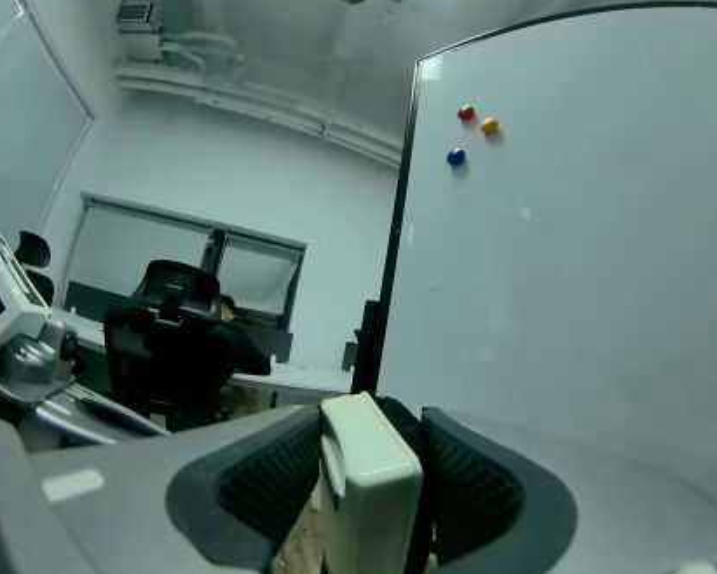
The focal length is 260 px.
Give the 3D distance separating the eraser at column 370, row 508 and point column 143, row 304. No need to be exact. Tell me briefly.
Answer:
Looks like 1.1 metres.
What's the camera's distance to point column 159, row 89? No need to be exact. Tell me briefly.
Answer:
Looks like 1.7 metres.
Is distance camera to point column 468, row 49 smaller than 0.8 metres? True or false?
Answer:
true
